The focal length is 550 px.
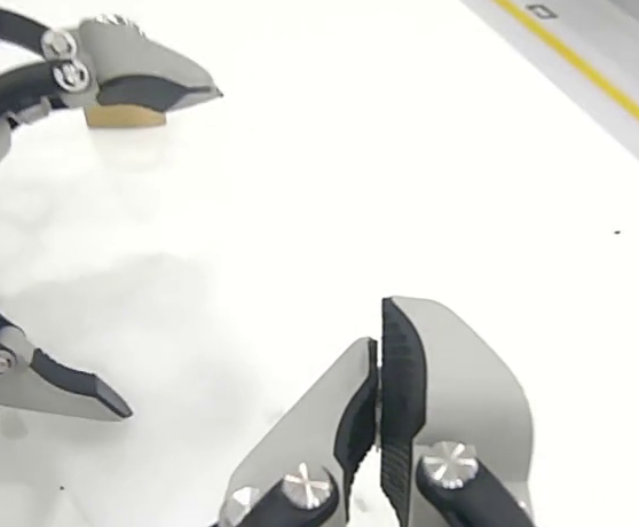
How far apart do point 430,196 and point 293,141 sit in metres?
0.090

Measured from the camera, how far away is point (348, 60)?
1.361ft

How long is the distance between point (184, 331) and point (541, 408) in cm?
17.0

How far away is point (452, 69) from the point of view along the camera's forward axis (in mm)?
427

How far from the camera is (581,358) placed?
271mm

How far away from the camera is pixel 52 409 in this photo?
202mm

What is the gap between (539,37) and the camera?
84.95 inches

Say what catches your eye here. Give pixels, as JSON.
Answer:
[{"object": "lock", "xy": [127, 120]}]

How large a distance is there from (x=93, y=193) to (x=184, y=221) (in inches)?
2.06

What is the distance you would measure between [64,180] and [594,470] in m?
0.304

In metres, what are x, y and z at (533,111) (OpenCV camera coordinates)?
(0.157, -0.114, 0.407)

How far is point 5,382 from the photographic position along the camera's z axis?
0.626 ft

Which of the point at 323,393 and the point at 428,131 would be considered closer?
the point at 323,393

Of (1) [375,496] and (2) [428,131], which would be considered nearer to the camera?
(1) [375,496]

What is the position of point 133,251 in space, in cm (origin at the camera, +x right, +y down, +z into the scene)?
(-9.2, -0.9, 28.0)

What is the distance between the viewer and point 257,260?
0.285 meters

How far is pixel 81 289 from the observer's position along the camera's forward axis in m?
0.262

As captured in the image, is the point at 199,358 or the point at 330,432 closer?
the point at 330,432
